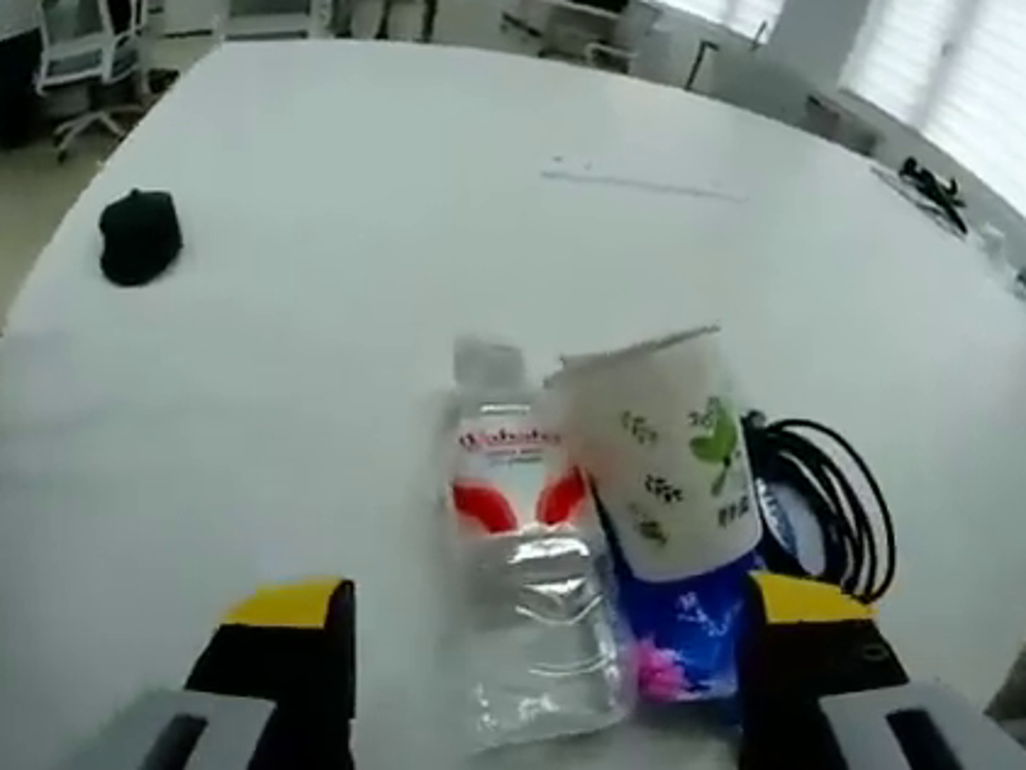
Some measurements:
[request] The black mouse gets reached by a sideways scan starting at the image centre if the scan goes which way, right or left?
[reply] left
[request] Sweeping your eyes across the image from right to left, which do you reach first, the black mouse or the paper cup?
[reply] the paper cup
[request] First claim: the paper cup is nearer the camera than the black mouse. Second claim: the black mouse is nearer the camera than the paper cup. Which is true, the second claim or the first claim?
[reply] the first claim
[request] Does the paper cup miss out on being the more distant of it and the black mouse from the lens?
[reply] yes
